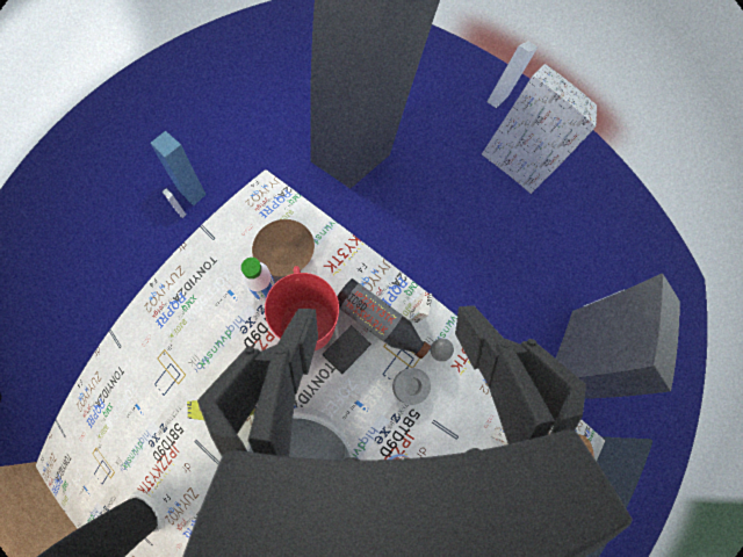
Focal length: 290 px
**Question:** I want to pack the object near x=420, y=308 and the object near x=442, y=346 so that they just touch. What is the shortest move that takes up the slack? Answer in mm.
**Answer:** ~45 mm

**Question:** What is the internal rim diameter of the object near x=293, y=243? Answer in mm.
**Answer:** ~114 mm

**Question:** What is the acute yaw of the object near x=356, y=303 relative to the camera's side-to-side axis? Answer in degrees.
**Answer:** ~36 degrees

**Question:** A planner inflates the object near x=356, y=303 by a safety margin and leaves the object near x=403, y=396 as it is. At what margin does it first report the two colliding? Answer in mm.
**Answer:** ~17 mm

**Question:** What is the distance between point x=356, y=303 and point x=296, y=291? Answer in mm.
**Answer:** ~100 mm

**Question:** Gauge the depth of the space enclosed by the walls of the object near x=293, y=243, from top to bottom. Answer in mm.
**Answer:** ~28 mm

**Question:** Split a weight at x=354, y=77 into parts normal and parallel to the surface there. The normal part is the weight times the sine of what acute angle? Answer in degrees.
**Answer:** ~0 degrees

